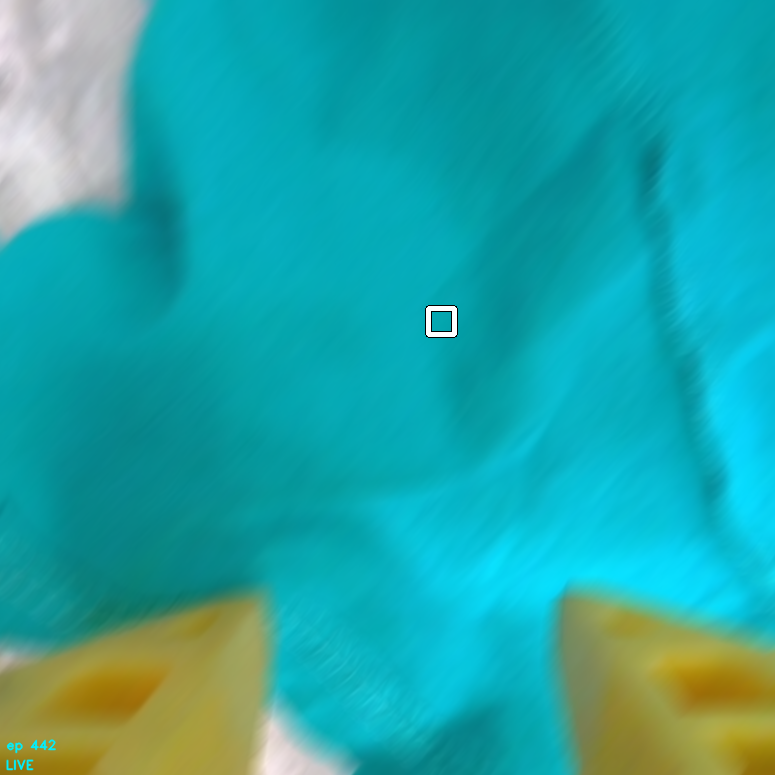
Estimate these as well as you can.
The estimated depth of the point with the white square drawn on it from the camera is eleven centimetres.
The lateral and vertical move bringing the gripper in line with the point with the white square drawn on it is one centimetre to the right and three centimetres up.
